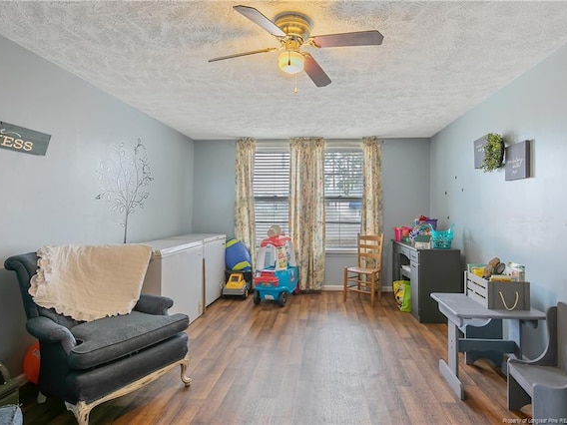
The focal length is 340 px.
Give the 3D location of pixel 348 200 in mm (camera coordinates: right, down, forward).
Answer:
(1083, -205, 5525)

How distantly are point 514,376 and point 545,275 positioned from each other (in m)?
0.87

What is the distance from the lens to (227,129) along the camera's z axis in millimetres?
4870

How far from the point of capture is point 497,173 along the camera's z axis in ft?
10.6

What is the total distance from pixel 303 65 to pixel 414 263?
2.91 metres

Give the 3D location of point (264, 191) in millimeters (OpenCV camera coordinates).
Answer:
(-322, -358, 5618)

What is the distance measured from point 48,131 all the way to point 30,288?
129 centimetres

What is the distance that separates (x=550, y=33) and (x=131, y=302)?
3.49 meters

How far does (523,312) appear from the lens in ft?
7.68

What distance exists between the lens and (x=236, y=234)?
5.51 m

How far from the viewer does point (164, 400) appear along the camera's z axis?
238cm

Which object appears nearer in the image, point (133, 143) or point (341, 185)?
point (133, 143)

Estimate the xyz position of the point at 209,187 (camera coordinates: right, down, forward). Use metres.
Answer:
(-1.24, -0.43, 5.66)

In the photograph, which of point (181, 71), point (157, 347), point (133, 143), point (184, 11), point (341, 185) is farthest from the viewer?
point (341, 185)

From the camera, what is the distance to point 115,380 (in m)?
2.08

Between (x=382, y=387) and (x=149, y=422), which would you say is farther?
(x=382, y=387)

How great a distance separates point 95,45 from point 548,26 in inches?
119

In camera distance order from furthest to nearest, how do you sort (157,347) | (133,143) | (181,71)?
(133,143) → (181,71) → (157,347)

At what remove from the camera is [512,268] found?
8.41 feet

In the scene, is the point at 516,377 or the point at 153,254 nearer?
the point at 516,377

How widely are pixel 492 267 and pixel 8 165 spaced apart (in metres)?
3.71

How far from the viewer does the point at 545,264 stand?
253cm

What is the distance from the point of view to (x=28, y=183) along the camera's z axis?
2573 millimetres
